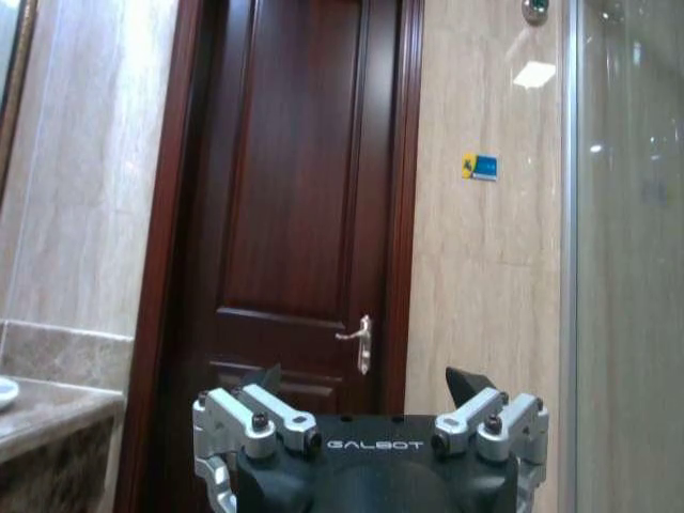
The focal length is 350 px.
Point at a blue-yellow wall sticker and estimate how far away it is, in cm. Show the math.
Location: (478, 166)
Endpoints: (462, 166), (497, 168)
Apparent span = sqrt((497 - 462)^2 + (168 - 166)^2) = 35 px
True span ≈ 11.9 cm
Distance from the camera = focal length * true span / apparent span = 350 * 11.9 / 35 = 119.0 cm
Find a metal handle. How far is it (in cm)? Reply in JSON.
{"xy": [364, 333], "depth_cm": 113.1}
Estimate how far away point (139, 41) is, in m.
1.105
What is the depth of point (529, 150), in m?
1.165
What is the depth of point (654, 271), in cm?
97.5
